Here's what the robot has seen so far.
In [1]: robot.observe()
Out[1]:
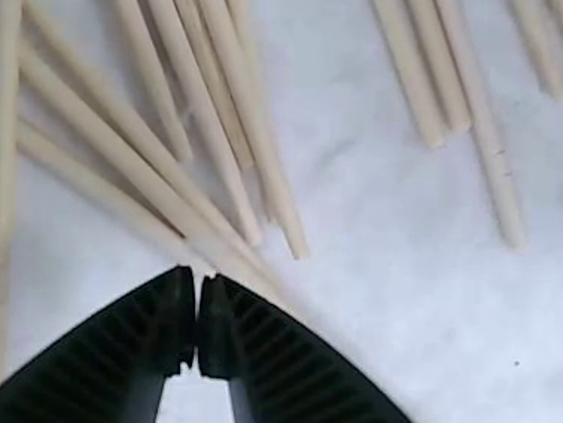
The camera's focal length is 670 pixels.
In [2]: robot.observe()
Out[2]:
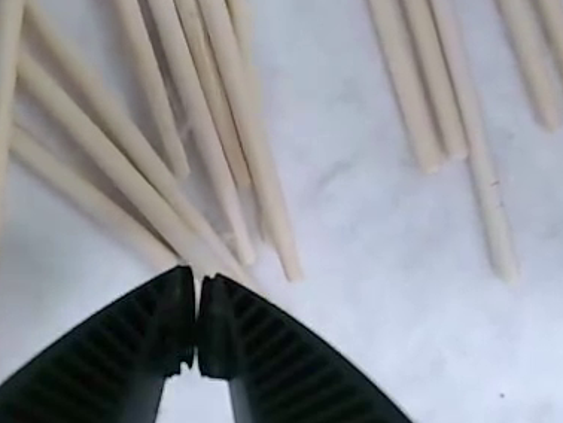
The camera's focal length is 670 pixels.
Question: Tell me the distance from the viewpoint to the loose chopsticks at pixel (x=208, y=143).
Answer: 16.0cm

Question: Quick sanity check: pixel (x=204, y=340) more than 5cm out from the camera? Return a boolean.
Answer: true

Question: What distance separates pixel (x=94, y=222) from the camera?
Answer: 15.5cm

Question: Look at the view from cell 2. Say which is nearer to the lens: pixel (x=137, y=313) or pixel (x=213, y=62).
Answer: pixel (x=137, y=313)

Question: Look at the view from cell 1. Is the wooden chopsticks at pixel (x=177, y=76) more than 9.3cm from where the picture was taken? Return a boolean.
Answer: true

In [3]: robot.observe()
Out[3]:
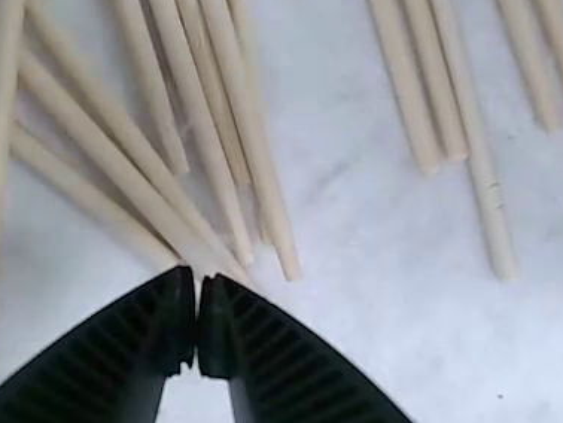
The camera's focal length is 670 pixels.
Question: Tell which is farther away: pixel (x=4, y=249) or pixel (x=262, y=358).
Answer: pixel (x=4, y=249)

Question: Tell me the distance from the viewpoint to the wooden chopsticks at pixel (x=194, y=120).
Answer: 16.0cm

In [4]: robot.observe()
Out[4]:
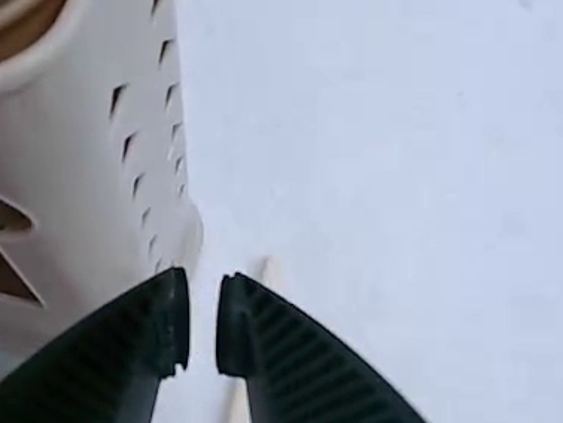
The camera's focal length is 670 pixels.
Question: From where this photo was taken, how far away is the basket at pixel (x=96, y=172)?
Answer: 12.7cm

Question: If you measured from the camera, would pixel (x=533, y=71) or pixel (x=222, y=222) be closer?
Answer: pixel (x=222, y=222)

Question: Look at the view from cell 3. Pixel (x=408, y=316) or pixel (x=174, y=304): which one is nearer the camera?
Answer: pixel (x=174, y=304)

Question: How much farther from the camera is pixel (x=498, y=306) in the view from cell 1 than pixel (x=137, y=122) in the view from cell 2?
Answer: 2.5cm

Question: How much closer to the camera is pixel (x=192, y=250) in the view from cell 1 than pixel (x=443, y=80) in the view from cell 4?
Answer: 13.1cm

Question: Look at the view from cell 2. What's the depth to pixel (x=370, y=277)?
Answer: 17.3cm

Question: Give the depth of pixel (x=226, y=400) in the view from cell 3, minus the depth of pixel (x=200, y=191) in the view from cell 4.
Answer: -10.2cm

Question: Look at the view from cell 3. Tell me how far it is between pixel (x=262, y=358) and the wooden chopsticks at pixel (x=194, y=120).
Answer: 7.2cm

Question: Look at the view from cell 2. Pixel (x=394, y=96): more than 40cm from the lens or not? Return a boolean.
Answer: false

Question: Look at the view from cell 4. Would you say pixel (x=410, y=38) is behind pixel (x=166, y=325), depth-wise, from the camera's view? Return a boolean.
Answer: true

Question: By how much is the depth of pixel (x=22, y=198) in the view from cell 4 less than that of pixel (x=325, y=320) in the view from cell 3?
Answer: 5.0cm

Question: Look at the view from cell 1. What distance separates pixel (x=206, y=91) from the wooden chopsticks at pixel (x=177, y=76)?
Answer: 0.8cm

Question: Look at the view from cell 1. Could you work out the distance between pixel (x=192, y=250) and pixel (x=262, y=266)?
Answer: 1.8cm

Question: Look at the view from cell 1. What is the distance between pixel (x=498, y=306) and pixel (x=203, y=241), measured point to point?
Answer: 8.1cm

